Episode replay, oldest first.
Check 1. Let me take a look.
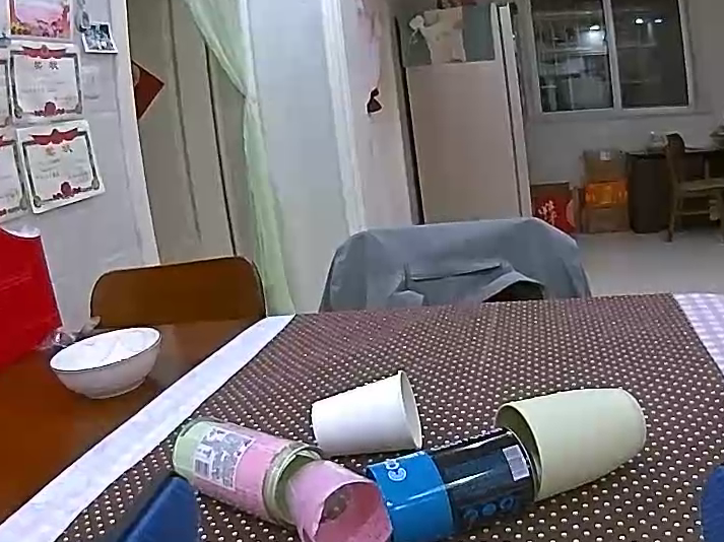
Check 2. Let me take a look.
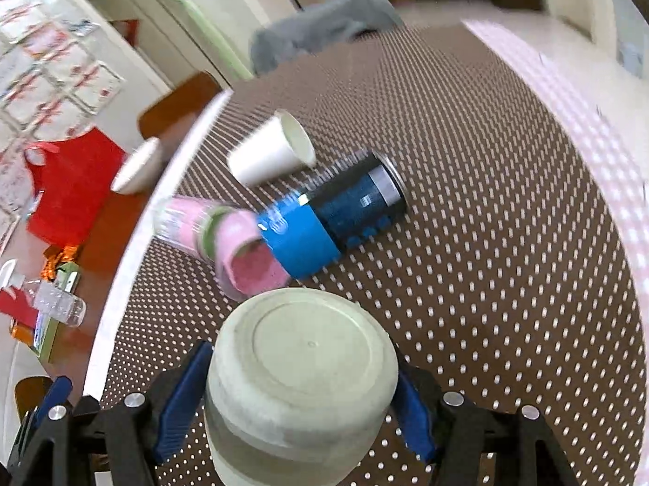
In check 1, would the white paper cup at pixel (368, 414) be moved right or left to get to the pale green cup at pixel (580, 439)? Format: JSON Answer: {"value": "right"}
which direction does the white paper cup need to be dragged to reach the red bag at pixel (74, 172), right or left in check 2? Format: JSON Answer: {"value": "left"}
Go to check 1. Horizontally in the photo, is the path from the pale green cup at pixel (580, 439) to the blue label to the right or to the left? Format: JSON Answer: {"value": "left"}
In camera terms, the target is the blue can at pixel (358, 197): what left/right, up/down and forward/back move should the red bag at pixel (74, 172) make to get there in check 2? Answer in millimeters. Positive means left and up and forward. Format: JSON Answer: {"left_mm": -744, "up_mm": -262, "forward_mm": -484}
